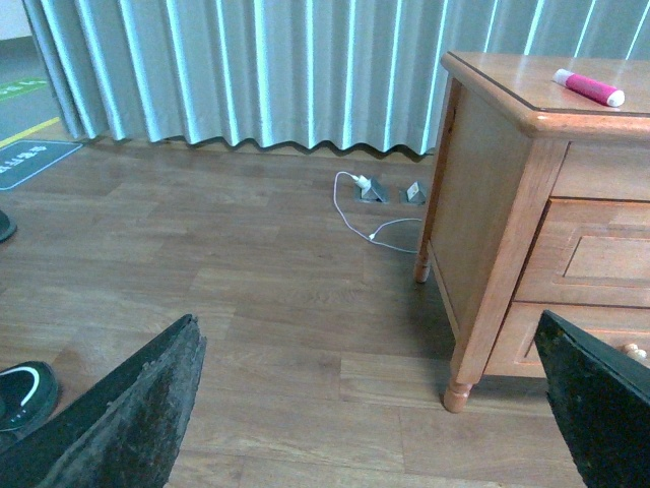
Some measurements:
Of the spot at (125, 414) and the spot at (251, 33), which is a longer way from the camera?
The spot at (251, 33)

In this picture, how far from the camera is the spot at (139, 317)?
Roughly 34.7 inches

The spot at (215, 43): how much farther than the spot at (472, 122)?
Roughly 33.4 inches

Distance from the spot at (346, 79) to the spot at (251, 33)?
Roughly 14.9 inches

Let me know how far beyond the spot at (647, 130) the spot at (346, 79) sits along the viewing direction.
Roughly 43.9 inches

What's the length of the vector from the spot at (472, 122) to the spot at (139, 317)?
Roughly 30.1 inches

